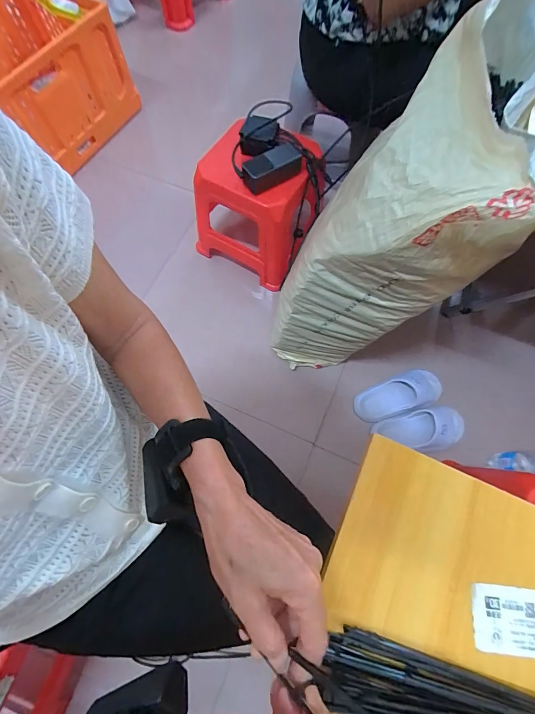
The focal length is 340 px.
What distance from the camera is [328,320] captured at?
0.707m

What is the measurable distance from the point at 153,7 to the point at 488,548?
1629 mm

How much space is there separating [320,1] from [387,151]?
562 millimetres

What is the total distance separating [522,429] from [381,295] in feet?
1.972

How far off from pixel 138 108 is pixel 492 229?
1.112 metres

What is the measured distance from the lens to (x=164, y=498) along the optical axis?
28.7 cm

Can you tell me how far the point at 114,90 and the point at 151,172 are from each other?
22.0 centimetres

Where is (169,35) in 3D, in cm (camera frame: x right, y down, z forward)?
(-32.9, -107.7, 113.5)

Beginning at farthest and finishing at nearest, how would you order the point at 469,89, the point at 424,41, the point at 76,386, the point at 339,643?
the point at 424,41 → the point at 469,89 → the point at 339,643 → the point at 76,386

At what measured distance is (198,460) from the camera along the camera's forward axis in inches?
10.21

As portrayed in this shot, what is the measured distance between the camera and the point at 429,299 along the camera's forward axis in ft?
1.824

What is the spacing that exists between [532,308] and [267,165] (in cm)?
86.1

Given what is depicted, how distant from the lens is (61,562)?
0.301m

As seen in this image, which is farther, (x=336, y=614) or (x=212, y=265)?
(x=212, y=265)

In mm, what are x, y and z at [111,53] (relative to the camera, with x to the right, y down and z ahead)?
(-428, -831, 927)

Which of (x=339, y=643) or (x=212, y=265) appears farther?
(x=212, y=265)

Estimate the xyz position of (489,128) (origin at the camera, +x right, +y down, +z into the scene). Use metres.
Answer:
(0.258, -0.265, 0.393)

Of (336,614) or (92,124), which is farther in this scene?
(92,124)

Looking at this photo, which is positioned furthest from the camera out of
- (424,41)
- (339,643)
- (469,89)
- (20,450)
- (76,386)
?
(424,41)

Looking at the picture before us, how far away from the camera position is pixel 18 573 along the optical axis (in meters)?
0.282

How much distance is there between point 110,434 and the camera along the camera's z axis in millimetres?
314

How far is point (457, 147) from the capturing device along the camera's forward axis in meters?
0.421

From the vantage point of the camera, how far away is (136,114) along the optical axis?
1.070 metres
